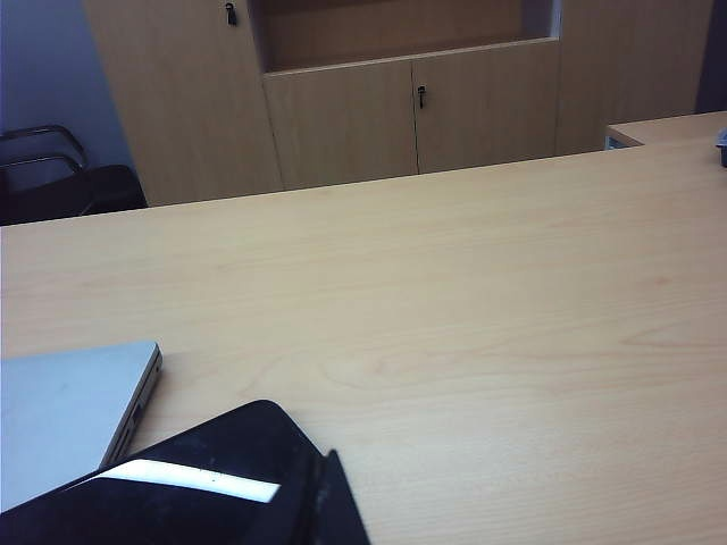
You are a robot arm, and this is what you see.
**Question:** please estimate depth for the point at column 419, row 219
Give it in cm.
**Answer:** Estimated at 58.4 cm.

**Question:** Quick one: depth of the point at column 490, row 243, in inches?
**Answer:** 20.2 in or so.

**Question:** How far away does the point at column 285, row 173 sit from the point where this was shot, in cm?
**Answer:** It's roughly 190.9 cm from the lens.

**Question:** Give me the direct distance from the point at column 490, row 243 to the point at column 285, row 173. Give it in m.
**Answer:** Around 1.499 m, point to point.

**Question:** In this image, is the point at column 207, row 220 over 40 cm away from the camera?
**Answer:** yes

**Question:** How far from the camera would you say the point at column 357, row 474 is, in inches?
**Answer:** The camera is 11.2 in from the point at column 357, row 474.

